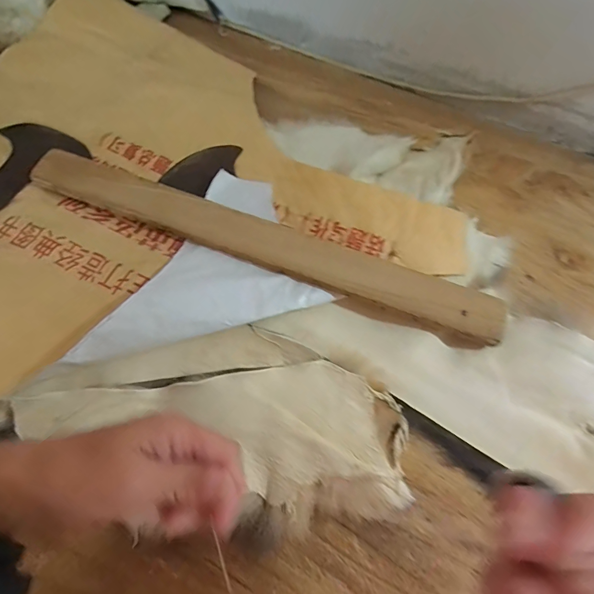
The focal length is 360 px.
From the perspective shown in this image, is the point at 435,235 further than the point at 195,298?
Yes

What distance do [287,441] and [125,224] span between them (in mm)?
275

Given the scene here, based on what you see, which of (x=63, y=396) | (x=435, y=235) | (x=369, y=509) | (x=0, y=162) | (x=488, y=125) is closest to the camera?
(x=369, y=509)

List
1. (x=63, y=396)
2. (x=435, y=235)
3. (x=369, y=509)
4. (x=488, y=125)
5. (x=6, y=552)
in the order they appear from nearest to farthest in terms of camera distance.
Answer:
(x=6, y=552)
(x=369, y=509)
(x=63, y=396)
(x=435, y=235)
(x=488, y=125)

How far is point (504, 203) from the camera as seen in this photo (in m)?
0.417

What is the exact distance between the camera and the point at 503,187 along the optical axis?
43.3 centimetres

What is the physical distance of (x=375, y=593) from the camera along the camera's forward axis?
10.50 inches

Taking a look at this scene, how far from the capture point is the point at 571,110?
0.432 m

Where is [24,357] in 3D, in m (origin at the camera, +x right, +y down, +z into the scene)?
(-0.245, 0.055, 0.322)

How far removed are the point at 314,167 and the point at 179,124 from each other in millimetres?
181

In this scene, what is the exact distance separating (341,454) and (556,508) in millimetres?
169

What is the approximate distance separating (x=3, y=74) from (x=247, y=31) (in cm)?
33.1

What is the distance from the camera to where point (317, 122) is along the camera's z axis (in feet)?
1.501

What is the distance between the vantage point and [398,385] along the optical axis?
1.034 feet

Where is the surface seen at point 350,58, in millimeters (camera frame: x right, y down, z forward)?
(76, -338, 509)

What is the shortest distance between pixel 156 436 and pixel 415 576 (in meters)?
0.227

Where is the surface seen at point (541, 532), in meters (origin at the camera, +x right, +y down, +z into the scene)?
(0.082, 0.079, 0.121)

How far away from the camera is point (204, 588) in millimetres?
262

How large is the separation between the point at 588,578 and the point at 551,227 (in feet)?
1.276

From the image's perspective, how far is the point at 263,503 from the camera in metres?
0.276

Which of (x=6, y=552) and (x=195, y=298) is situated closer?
(x=6, y=552)

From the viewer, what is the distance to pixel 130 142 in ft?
1.436

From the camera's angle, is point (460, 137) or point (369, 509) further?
point (460, 137)
